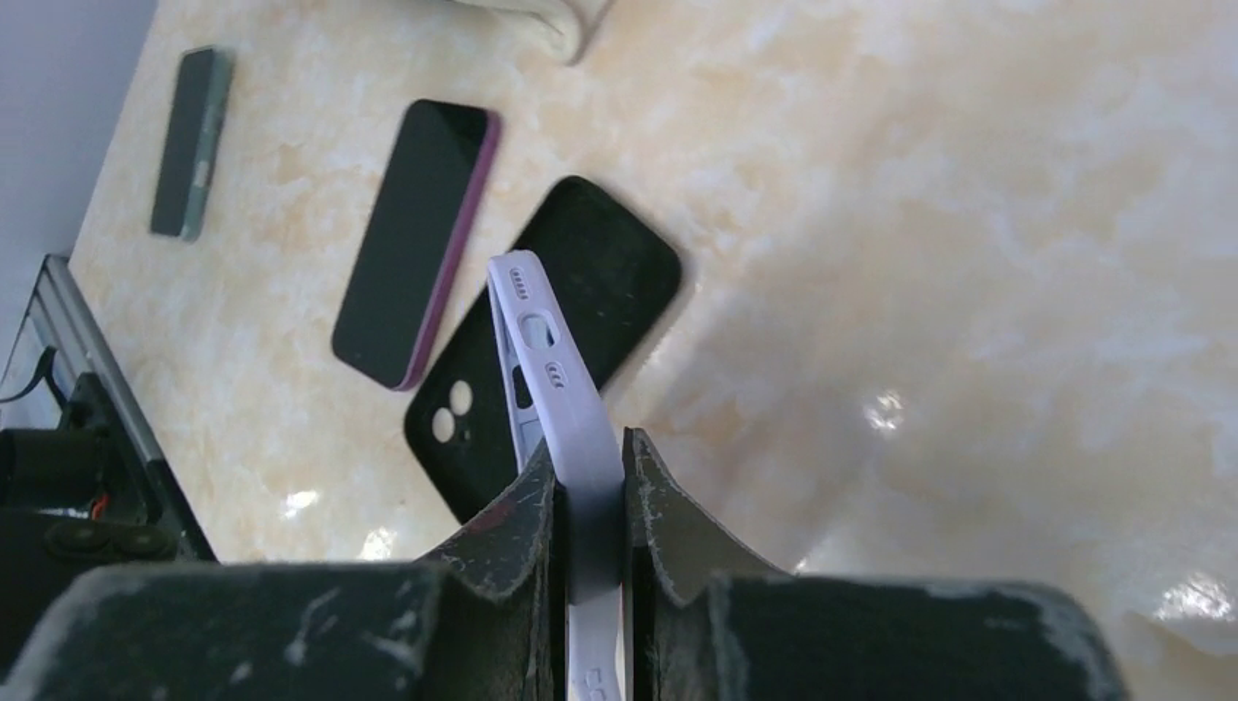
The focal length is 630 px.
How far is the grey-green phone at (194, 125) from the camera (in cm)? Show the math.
True size ≈ 14.6 cm
Edge pixels: (172, 236), (210, 47)
Size in pixels = √((210 - 172)² + (236 - 47)²) = 193 px
Distance from the camera = focal length × true size / size in pixels = 630 × 14.6 / 193 = 47.7 cm
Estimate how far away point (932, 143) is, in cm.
20.0
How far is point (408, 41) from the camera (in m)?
0.359
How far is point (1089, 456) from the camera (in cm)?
16.9
